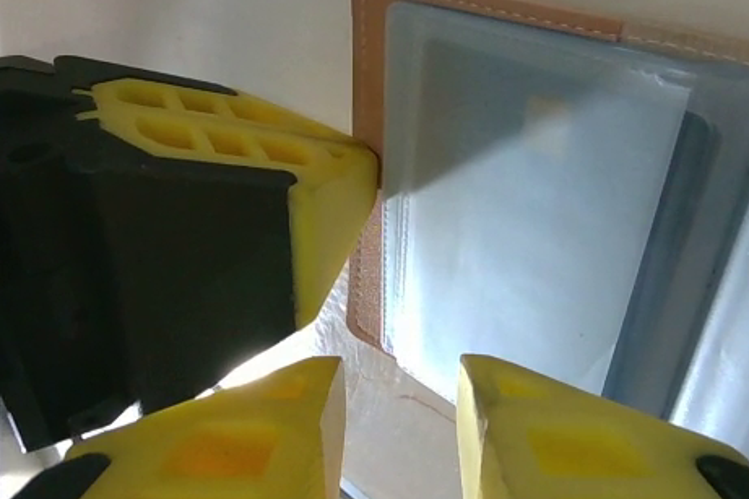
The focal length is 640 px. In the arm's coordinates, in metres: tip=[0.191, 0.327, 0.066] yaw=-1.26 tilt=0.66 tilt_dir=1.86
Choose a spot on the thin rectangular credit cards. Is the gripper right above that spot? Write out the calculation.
Thin rectangular credit cards: pixel (543, 208)
Where the gripper would land: (539, 254)
Gap right in the image ≈ 0.000 m
Gap up in the image ≈ 0.010 m
Image right, in the arm's axes = (cos(yaw), sin(yaw)) = (cos(-1.26), sin(-1.26)) = (0.306, -0.952)
Image up, in the arm's axes = (-sin(yaw), cos(yaw)) = (0.952, 0.306)
Move = gap right × image right + gap up × image up = 0.000 × (0.306, -0.952) + 0.010 × (0.952, 0.306) = (0.010, 0.003) m
Goal = tip + move = (0.191, 0.327) + (0.010, 0.003) = (0.201, 0.330) m
Length of the move = √(0.010² + 0.003²) = 0.010 m
Lined up (within 0.02 m)? 0.010 < 0.02, so yes
